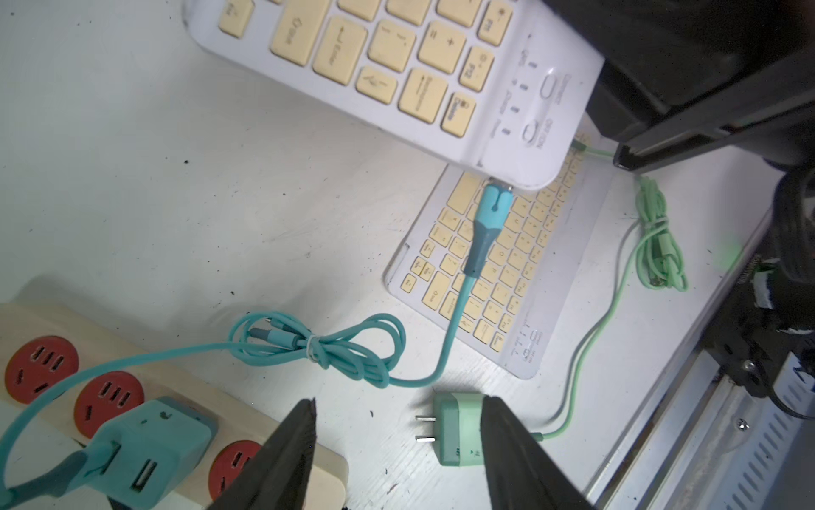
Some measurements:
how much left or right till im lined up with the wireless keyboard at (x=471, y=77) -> right by 23 millimeters
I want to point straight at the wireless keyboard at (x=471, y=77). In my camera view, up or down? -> up
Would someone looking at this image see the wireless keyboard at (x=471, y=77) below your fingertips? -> nope
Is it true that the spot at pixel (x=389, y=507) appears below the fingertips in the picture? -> yep
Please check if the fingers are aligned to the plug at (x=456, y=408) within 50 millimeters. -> nope
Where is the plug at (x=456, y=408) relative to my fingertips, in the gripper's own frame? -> right by 39 millimeters; down by 101 millimeters; forward by 75 millimeters
